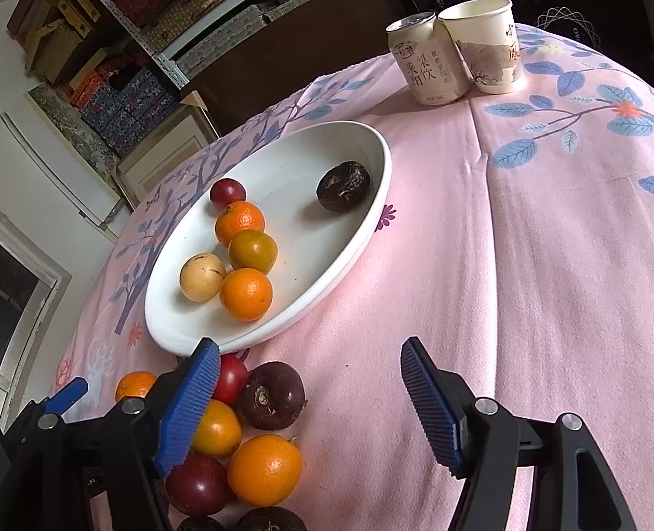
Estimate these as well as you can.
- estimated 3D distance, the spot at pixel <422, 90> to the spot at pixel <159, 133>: 122 cm
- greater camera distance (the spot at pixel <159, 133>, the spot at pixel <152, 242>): the spot at pixel <159, 133>
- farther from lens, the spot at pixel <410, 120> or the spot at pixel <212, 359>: the spot at pixel <410, 120>
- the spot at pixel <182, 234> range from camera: 33 cm
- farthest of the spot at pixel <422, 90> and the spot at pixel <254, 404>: the spot at pixel <422, 90>
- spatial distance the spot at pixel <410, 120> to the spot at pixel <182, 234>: 27 cm
